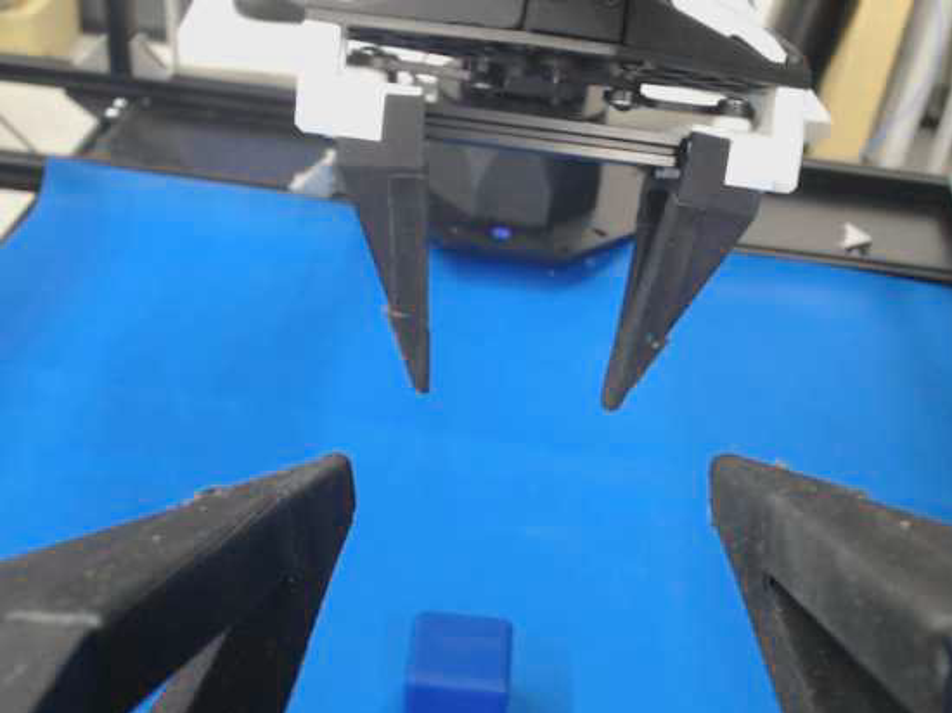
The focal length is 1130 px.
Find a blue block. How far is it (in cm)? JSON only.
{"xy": [459, 658], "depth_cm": 42.7}
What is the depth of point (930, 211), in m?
0.924
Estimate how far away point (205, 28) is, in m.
1.126
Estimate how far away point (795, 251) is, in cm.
81.8
